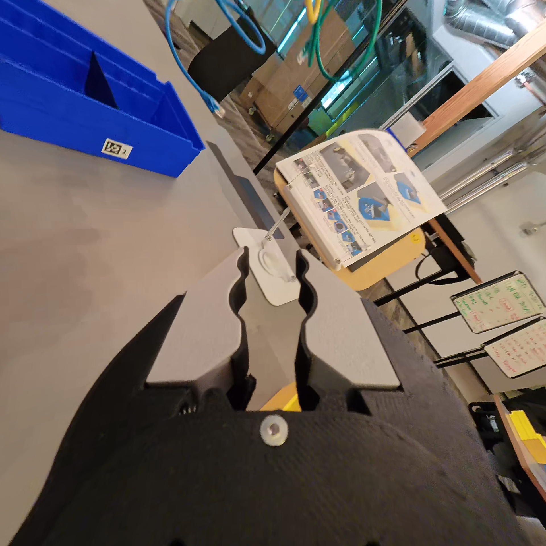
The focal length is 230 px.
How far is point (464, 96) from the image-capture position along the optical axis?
2.073m

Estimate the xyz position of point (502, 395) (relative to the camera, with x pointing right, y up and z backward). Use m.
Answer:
(4.479, -2.402, -4.473)

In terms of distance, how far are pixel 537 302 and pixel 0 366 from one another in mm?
1842

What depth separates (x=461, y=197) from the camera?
358.6 centimetres

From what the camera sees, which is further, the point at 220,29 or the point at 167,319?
the point at 220,29

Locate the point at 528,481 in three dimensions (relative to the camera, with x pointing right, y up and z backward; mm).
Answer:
(1701, -1385, -1524)

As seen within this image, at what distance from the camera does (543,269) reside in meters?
3.320

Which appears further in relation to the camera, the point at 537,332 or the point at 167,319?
the point at 537,332

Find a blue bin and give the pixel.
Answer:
(88, 97)

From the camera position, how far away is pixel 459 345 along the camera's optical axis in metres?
4.020

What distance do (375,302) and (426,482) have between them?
7.324 feet

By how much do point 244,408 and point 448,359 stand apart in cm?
293.8

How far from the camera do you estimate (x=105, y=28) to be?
671 mm

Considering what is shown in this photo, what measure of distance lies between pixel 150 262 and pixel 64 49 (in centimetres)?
41.6

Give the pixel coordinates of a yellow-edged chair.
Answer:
(384, 266)

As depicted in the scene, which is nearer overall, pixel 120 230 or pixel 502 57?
pixel 120 230

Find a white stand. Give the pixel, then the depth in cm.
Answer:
[274,272], 59.8 cm

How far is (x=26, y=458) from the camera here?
0.193 metres

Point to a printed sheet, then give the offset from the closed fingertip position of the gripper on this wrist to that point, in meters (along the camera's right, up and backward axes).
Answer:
(363, 192), offset (0.208, 0.171, -0.373)

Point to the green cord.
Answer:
(315, 48)

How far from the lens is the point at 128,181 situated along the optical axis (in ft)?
1.400

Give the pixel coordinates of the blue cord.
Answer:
[178, 61]

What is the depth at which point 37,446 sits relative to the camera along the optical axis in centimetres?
20.0
